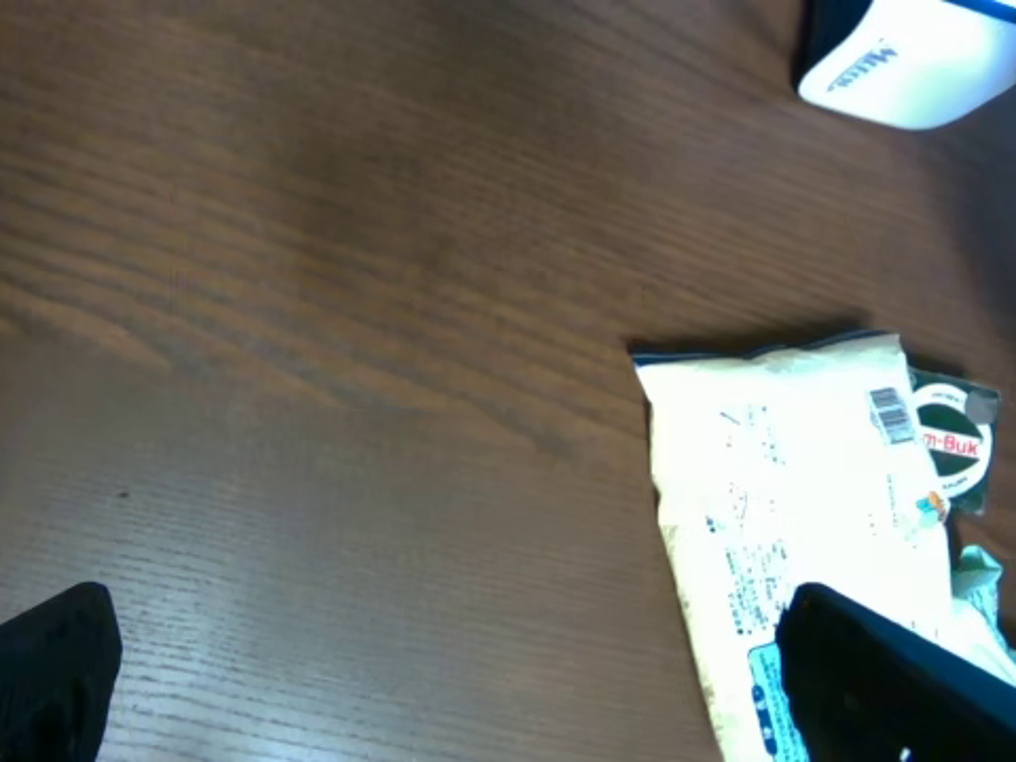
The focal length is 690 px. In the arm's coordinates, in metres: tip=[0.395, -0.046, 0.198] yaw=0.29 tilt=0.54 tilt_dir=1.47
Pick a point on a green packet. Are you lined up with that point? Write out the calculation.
Green packet: at (957, 405)
Going straight down, the gripper lands at: (333, 477)
Gap right in the picture ≈ 0.298 m
Gap up in the picture ≈ 0.034 m
Picture right, in the arm's axes = (cos(yaw), sin(yaw)) = (cos(0.29), sin(0.29)) = (0.958, 0.286)
Picture up, in the arm's axes = (-sin(yaw), cos(yaw)) = (-0.286, 0.958)
Move = gap right × picture right + gap up × picture up = 0.298 × (0.958, 0.286) + 0.034 × (-0.286, 0.958) = (0.276, 0.118) m
Target = tip + move = (0.395, -0.046) + (0.276, 0.118) = (0.671, 0.072) m
Length of the move = √(0.276² + 0.118²) = 0.300 m
Lined up (within 0.02 m)? 0.300 ≥ 0.02, so no
